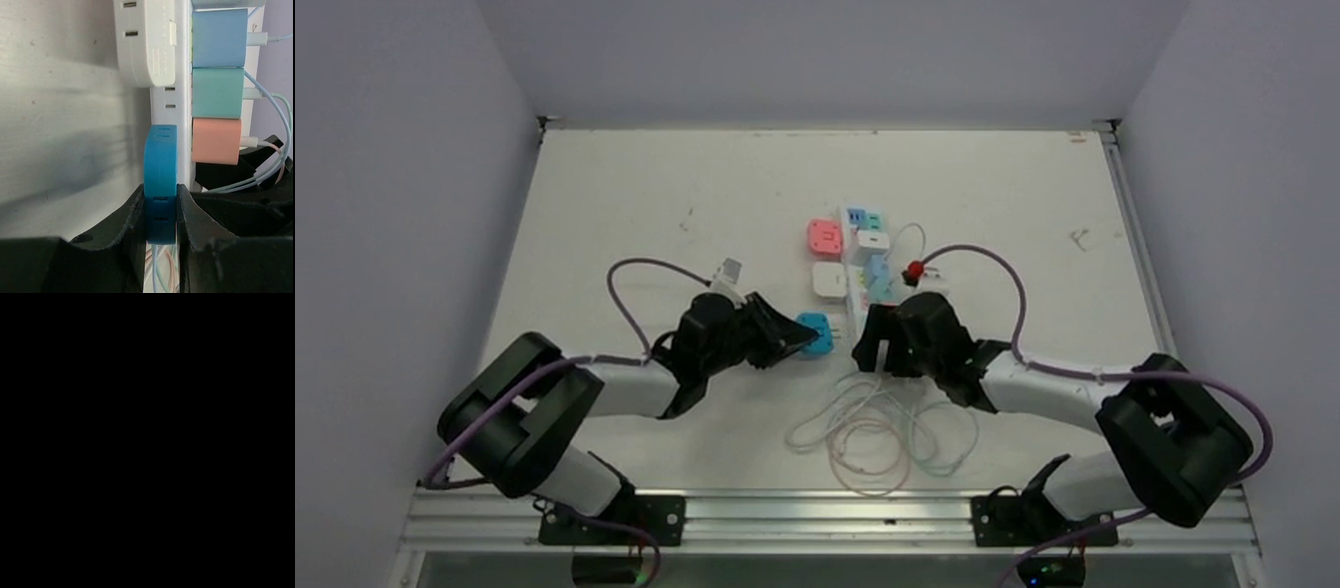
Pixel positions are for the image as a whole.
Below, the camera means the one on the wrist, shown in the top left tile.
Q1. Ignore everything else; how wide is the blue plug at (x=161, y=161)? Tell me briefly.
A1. Somewhere near 1.6 centimetres.

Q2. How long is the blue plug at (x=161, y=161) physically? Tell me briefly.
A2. 6.9 centimetres or so.

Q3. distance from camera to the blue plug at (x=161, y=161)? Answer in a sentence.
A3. Its depth is about 12.2 centimetres.

